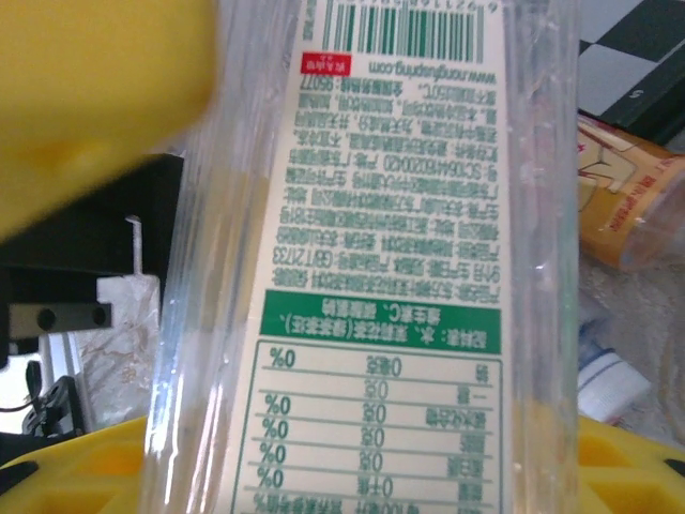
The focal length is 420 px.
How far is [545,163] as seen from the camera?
6.7cm

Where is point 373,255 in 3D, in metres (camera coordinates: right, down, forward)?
(0.004, 0.000, 0.061)

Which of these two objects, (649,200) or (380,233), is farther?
(649,200)

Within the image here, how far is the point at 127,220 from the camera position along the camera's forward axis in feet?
0.474

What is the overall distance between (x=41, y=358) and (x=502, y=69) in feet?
1.863

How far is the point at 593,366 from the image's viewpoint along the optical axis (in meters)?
0.167

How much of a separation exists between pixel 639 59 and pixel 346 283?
253mm

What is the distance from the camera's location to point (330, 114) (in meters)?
0.066

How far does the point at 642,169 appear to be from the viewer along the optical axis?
0.585ft

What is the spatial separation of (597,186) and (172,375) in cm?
19.4

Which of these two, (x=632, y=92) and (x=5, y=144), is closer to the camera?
(x=5, y=144)

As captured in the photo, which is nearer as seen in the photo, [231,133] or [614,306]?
[231,133]

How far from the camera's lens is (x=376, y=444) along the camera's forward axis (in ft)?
0.177

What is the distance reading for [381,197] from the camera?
0.208ft

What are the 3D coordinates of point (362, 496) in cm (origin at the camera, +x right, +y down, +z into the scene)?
(0.2, 3.0, 5.2)

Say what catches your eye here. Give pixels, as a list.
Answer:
- clear square plastic bottle (375, 267)

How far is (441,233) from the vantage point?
0.062 meters

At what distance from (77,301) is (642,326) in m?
0.242
